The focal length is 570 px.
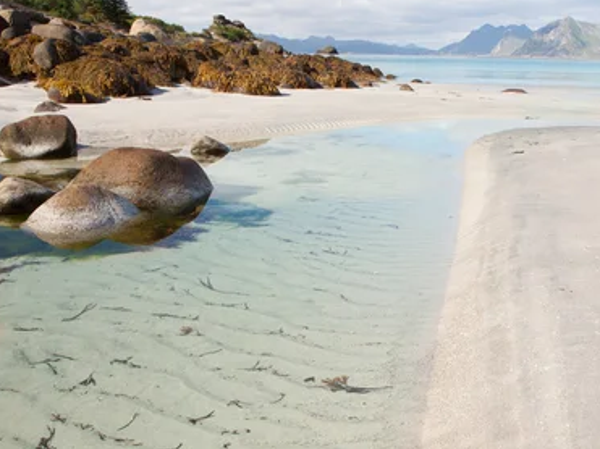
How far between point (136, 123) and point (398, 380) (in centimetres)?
1085

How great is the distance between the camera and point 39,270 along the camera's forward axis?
525cm

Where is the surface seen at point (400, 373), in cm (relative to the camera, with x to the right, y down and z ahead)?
(62, 92, 350)

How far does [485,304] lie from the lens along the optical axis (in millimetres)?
4167

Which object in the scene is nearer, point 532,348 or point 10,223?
point 532,348

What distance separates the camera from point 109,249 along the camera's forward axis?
19.0ft

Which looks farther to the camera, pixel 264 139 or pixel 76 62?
pixel 76 62

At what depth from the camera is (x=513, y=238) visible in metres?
5.36

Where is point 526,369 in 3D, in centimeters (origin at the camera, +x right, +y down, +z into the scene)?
(131, 84, 321)

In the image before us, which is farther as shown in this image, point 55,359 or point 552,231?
point 552,231

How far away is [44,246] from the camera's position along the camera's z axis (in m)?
5.87

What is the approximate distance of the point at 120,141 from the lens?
37.3ft

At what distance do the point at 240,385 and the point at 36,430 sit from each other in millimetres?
1042

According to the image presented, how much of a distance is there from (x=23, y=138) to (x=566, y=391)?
9397mm

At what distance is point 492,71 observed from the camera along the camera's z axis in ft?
179

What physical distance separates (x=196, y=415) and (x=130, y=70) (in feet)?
59.4

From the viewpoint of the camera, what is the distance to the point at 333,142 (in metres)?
11.9

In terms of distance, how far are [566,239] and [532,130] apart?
28.7 ft

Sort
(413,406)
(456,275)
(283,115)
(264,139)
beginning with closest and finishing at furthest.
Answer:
(413,406) → (456,275) → (264,139) → (283,115)

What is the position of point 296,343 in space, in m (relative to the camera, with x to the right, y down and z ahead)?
(-0.01, 0.80, 3.91)

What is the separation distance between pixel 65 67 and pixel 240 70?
21.6 ft

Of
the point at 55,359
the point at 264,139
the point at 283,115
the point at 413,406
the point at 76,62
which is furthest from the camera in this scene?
the point at 76,62

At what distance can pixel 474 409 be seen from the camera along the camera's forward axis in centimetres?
300
